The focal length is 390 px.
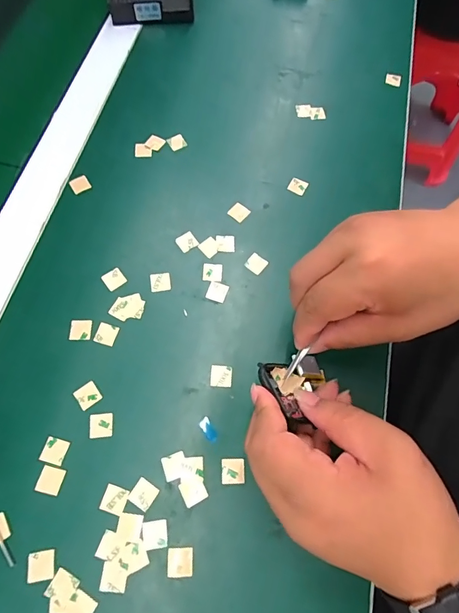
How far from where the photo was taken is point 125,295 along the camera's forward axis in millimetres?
313

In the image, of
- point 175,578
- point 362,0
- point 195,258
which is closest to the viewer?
point 175,578

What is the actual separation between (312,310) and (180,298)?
12.1 centimetres

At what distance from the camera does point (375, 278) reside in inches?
8.05

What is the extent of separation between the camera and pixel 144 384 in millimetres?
291

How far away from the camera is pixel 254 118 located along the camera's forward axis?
38.1cm

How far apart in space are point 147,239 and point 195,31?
263 millimetres

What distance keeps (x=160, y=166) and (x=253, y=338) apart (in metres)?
0.182

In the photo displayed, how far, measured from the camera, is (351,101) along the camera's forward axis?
392mm

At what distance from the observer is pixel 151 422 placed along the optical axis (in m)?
0.283

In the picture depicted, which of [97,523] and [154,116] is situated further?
[154,116]

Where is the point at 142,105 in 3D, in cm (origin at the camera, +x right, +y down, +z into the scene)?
(-8.7, -20.2, 38.5)

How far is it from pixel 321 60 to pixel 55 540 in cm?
48.3

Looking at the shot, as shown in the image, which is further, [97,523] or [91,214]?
[91,214]

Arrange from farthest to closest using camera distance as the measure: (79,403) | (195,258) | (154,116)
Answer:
(154,116) → (195,258) → (79,403)

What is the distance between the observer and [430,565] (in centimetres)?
20.2

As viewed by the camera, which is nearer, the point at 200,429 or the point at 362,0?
the point at 200,429

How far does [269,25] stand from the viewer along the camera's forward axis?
426 millimetres

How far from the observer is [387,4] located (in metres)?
0.450

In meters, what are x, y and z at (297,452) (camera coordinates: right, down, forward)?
(0.035, 0.075, 0.208)

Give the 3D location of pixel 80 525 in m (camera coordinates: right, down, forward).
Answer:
(-0.095, 0.139, 0.261)

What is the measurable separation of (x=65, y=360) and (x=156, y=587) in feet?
0.520

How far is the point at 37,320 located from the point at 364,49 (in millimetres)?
436
